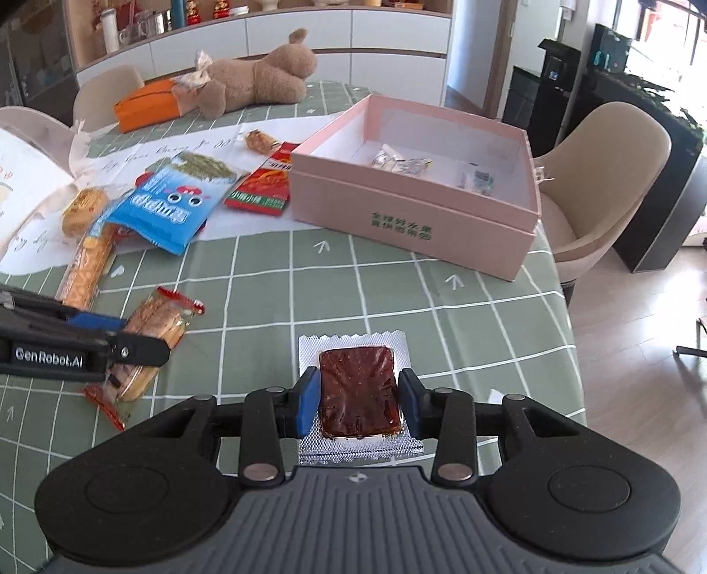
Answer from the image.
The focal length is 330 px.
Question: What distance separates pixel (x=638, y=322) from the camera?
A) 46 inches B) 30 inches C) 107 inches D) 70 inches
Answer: A

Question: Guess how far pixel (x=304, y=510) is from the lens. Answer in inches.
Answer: 2 inches

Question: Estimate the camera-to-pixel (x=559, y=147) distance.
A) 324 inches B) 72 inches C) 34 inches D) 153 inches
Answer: C

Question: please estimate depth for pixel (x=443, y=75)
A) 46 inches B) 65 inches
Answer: A

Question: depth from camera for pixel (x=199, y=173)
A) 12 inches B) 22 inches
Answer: A

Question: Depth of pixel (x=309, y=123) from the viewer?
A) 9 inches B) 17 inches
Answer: B

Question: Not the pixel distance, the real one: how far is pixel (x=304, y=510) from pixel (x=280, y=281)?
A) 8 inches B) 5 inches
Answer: A

